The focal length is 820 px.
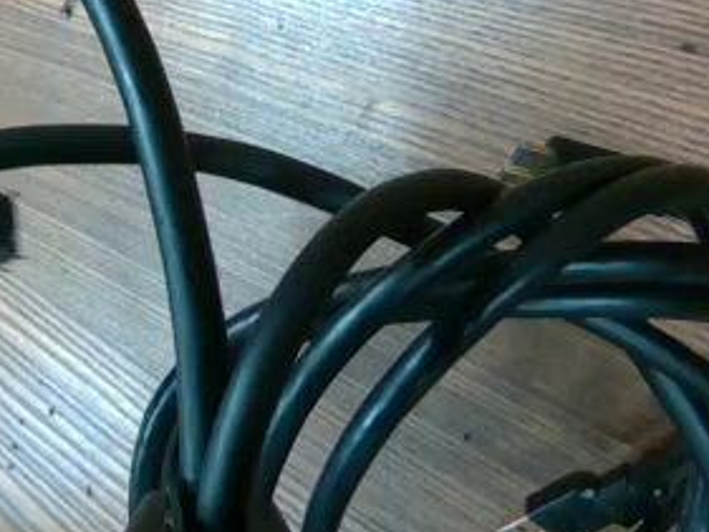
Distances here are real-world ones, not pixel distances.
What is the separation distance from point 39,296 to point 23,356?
3.1cm

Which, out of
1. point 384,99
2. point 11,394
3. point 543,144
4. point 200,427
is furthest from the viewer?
point 11,394

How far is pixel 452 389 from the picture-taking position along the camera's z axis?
27.3 cm

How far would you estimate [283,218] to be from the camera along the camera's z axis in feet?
0.970

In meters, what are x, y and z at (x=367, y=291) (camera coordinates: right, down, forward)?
(0.001, 0.003, 0.104)

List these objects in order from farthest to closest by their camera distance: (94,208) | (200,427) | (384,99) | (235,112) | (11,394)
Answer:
(11,394)
(94,208)
(235,112)
(384,99)
(200,427)

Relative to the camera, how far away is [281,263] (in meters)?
0.298

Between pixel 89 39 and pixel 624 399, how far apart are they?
9.61 inches

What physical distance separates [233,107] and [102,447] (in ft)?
0.520

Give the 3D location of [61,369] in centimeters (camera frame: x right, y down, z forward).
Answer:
(-13.1, 4.7, 35.2)

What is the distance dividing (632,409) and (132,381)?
189 millimetres

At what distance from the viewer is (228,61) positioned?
0.301 m

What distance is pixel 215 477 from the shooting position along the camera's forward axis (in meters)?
0.082

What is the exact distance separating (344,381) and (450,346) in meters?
0.183

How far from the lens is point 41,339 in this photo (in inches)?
14.03

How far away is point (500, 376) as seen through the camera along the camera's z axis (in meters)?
0.265

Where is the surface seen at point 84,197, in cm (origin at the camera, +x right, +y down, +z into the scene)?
(-11.6, -2.9, 33.9)

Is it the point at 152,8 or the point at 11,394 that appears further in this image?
the point at 11,394

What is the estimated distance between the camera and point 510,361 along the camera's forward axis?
26.4 cm

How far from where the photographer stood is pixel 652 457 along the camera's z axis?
22.4 cm

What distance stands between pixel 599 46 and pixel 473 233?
0.161 meters

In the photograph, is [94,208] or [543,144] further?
[94,208]

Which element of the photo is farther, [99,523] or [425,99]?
[99,523]
